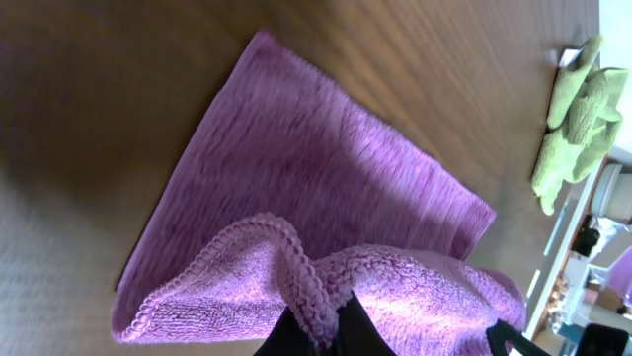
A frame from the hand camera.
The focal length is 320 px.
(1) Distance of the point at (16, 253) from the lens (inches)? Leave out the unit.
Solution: 3.7
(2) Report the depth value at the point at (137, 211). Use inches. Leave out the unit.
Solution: 4.4
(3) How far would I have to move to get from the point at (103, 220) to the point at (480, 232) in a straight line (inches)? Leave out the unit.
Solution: 14.1
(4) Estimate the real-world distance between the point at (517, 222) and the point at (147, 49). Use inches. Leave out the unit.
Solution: 21.1
